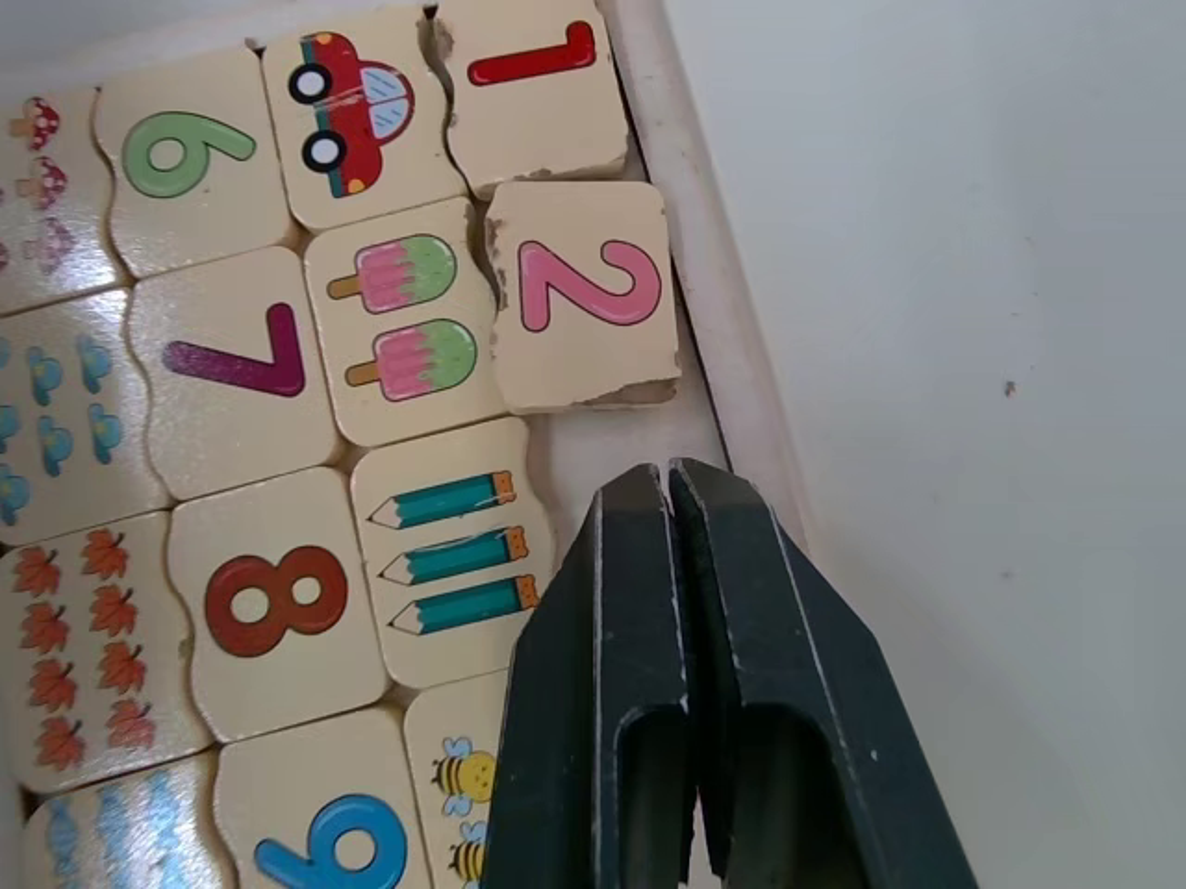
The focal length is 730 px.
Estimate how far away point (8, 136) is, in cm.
11.7
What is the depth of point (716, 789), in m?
0.064
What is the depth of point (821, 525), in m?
0.107
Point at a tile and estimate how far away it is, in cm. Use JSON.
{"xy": [219, 332], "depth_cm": 11.1}
